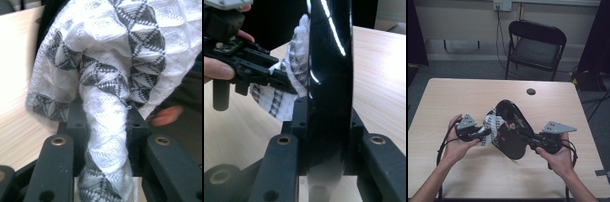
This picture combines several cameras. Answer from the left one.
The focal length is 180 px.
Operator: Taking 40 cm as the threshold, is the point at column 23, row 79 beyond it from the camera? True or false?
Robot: False.
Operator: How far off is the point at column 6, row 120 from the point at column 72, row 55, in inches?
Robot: Approximately 6.3 in.
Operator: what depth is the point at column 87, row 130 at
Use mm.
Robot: 80 mm, roughly.
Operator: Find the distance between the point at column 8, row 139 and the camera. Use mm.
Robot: About 188 mm.
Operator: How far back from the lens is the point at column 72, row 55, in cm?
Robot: It's 8.5 cm away.
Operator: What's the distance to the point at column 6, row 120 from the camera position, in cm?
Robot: That's 20.3 cm.
